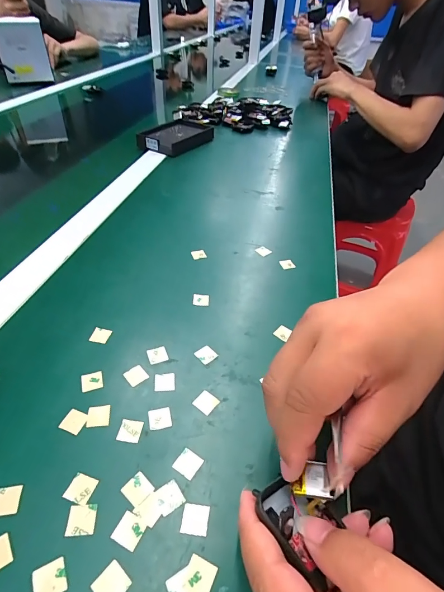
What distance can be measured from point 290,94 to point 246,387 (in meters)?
1.111

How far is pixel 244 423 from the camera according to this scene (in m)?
0.246

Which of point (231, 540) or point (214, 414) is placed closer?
point (231, 540)

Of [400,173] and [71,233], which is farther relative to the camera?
[400,173]

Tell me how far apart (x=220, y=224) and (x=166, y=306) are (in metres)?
0.167

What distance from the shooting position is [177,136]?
649 millimetres

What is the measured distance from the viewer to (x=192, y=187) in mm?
515

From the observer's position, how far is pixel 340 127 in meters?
1.039

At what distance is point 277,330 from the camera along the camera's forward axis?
316 millimetres

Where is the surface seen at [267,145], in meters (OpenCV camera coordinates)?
(0.093, -0.312, 0.696)

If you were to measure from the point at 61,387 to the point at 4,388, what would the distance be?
41 millimetres

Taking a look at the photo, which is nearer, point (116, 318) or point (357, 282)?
point (116, 318)

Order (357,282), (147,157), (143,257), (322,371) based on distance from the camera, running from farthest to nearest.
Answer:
(357,282) > (147,157) > (143,257) > (322,371)

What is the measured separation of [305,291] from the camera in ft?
1.183

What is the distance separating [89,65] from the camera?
1.424 m

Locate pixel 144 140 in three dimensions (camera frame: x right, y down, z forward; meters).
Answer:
(-0.144, -0.289, 0.625)

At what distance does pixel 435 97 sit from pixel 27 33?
3.444ft

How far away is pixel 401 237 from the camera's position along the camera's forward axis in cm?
117.7

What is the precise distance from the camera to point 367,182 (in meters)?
1.019

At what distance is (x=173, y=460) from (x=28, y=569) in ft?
0.299

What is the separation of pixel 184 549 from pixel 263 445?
0.257ft

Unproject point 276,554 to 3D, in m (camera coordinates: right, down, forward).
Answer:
(0.024, 0.114, 0.148)

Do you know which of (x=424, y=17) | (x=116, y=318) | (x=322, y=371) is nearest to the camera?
(x=322, y=371)
